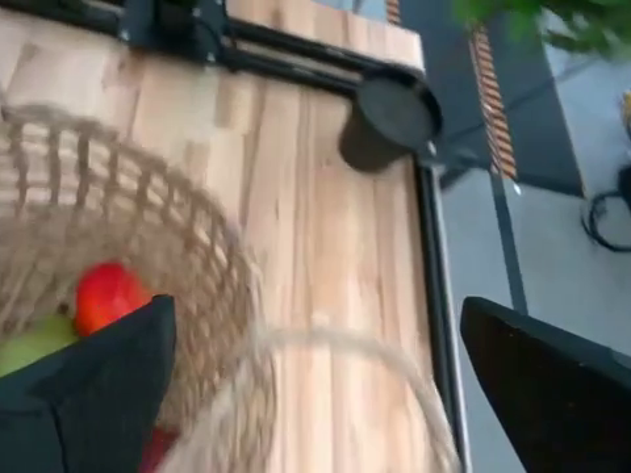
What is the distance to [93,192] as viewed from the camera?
362mm

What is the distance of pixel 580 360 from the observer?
0.241ft

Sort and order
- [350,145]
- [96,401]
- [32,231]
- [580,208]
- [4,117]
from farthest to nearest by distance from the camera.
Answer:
[580,208], [350,145], [32,231], [4,117], [96,401]

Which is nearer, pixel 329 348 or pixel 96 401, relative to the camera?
pixel 96 401

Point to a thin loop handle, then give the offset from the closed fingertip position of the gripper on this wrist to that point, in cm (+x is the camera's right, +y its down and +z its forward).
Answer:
(355, 344), offset (4.3, 10.8, 39.4)

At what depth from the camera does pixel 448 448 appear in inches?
19.13

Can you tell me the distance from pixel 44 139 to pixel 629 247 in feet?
8.392

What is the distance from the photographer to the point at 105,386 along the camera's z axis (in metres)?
0.067

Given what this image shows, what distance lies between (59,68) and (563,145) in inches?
96.99

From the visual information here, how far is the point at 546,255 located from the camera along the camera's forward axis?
195.6cm

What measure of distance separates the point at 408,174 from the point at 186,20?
0.367 metres

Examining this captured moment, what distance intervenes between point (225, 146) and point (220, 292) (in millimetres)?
245

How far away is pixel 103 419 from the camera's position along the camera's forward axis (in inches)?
2.62

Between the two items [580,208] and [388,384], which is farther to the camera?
[580,208]

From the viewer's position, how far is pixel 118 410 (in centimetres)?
7.1

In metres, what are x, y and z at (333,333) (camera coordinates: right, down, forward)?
(0.020, 0.112, 0.497)

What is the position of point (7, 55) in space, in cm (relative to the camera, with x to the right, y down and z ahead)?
(-35.9, -21.1, 46.6)

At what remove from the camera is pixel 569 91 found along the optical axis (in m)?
2.573
